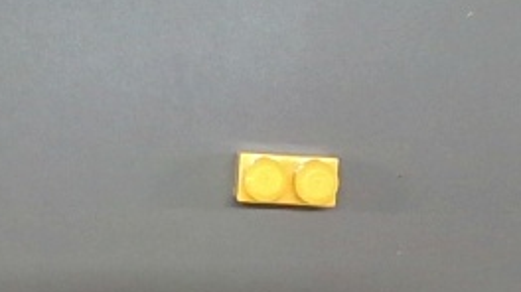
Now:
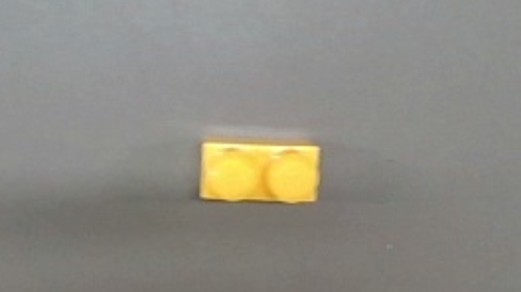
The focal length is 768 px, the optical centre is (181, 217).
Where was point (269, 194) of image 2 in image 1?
[296, 197]
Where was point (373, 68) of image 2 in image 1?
[385, 94]
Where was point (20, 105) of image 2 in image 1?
[80, 120]
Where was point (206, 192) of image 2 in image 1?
[241, 194]
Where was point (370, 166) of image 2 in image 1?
[382, 180]
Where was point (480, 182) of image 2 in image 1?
[479, 196]
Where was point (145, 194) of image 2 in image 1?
[185, 200]
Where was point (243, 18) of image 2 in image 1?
[274, 50]
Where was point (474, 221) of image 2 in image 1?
[475, 231]
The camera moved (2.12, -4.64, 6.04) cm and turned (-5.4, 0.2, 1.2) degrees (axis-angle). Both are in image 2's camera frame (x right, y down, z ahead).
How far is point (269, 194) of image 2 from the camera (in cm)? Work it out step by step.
Match in image 1: (296, 197)
Lens distortion: small
Corrected for the turn = (296, 197) rotated by (5.4, -0.2, -1.2) degrees = (293, 122)
Disparity in y = 122 − 194 = -72 px
Pixels from centre = 122 − 217 = -95 px
Depth = (focal length × move down − pixels from centre × move ahead) ÷ disparity = (768 × (-4.64) − (-95) × 6.04) ÷ (-72) = (-3563.52 − (-573.8)) ÷ (-72) = -2989.72 ÷ (-72) = 41.5 cm
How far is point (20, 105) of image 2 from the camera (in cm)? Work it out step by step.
Match in image 1: (80, 120)
Lens distortion: small
Corrected for the turn = (80, 120) rotated by (5.4, -0.2, -1.2) degrees = (73, 48)
Disparity in y = 48 − 105 = -57 px
Pixels from centre = 48 − 217 = -169 px
Depth = (focal length × move down − pixels from centre × move ahead) ÷ disparity = (768 × (-4.64) − (-169) × 6.04) ÷ (-57) = (-3563.52 − (-1020.76)) ÷ (-57) = -2542.76 ÷ (-57) = 44.6 cm
